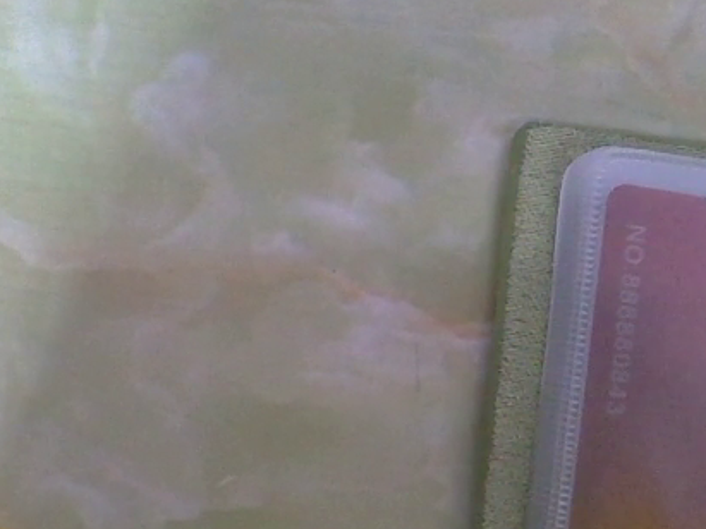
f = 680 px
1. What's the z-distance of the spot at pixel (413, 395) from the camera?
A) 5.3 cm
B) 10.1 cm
B)
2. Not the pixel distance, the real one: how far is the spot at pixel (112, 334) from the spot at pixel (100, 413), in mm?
11 mm
